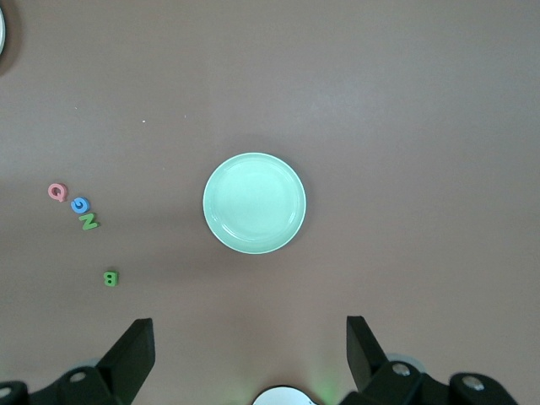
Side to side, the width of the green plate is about twenty centimetres.
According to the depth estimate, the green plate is sixty-five centimetres from the camera.
